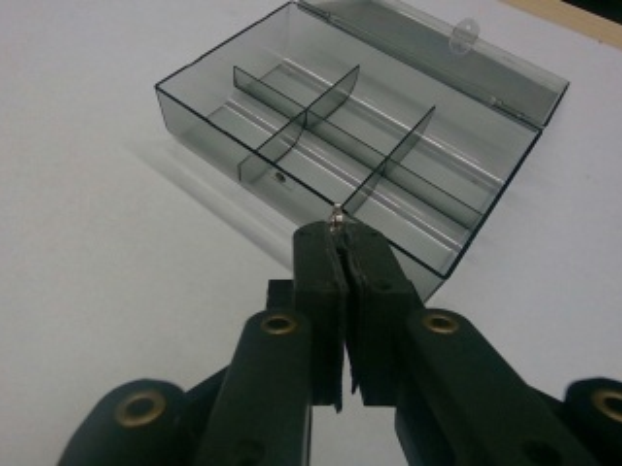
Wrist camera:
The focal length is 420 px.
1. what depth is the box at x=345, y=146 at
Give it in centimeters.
28 cm
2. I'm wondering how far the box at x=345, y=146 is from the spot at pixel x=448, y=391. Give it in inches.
9 in
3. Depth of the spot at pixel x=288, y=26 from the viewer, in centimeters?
29 cm
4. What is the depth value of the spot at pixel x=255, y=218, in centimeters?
24 cm
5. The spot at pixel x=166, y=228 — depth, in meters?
0.23 m
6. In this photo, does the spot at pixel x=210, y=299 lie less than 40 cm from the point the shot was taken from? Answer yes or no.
yes
